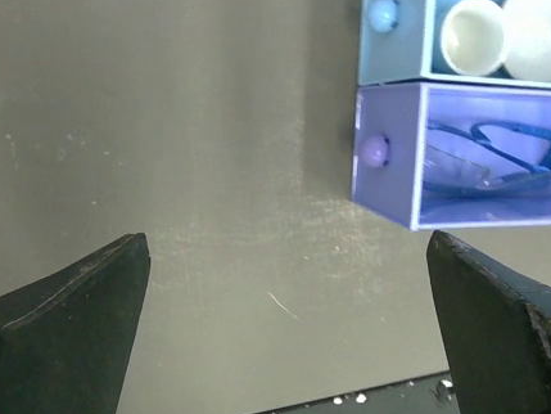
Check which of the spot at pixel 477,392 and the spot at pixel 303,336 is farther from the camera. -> the spot at pixel 303,336
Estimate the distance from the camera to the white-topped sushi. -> No white-topped sushi in view, so I can't say.
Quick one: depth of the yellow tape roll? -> The camera can't see the yellow tape roll from here.
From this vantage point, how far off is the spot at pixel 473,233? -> ~35.5 cm
